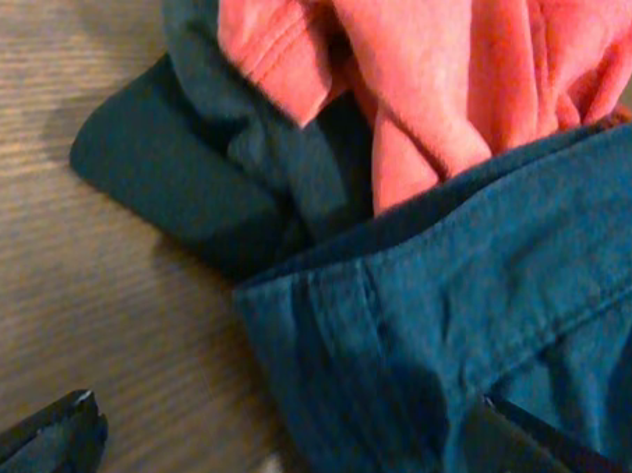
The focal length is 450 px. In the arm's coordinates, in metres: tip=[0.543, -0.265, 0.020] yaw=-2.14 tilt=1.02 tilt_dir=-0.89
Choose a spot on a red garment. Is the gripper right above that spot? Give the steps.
Red garment: pixel (475, 76)
Spot straight below the gripper: (230, 432)
Gap right in the image ~ 0.044 m
Gap up in the image ~ 0.091 m
Image right, in the arm's axes = (cos(yaw), sin(yaw)) = (cos(-2.14), sin(-2.14)) = (-0.539, -0.842)
Image up, in the arm's axes = (-sin(yaw), cos(yaw)) = (0.842, -0.539)
Move = gap right * image right + gap up * image up = 0.044 * (-0.539, -0.842) + 0.091 * (0.842, -0.539) = (0.053, -0.086) m
Target = tip + move = (0.543, -0.265) + (0.053, -0.086) = (0.596, -0.351) m
Length of the move = sqrt(0.053**2 + (-0.086)**2) = 0.101 m
Lined up (within 0.02 m)? 0.101 >= 0.02, so no
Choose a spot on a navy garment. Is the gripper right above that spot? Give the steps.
Navy garment: pixel (533, 288)
Spot straight below the gripper: (230, 432)
Gap right in the image ~ 0.055 m
Gap up in the image ~ 0.031 m
Image right, in the arm's axes = (cos(yaw), sin(yaw)) = (cos(-2.14), sin(-2.14)) = (-0.539, -0.842)
Image up, in the arm's axes = (-sin(yaw), cos(yaw)) = (0.842, -0.539)
Move = gap right * image right + gap up * image up = 0.055 * (-0.539, -0.842) + 0.031 * (0.842, -0.539) = (-0.004, -0.063) m
Target = tip + move = (0.543, -0.265) + (-0.004, -0.063) = (0.539, -0.328) m
Length of the move = sqrt((-0.004)**2 + (-0.063)**2) = 0.063 m
Lined up (within 0.02 m)? 0.063 >= 0.02, so no
